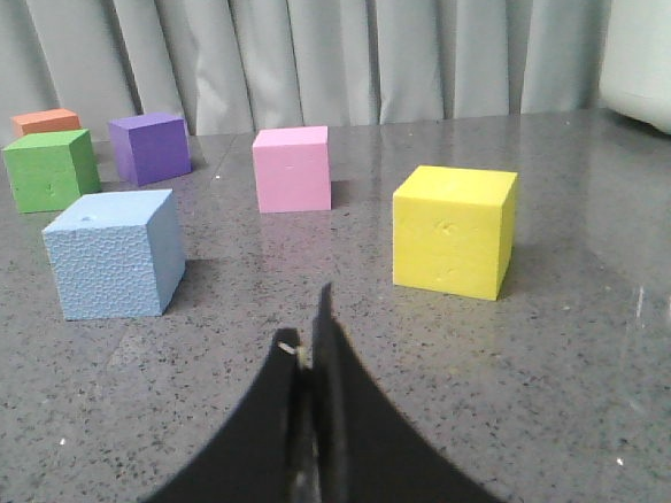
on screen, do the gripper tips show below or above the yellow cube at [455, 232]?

Below.

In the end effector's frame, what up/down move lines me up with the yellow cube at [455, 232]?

5.2 cm down.

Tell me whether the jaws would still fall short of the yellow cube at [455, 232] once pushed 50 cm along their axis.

No.

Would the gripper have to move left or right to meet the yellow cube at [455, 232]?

Right.

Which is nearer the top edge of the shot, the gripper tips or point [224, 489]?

The gripper tips.

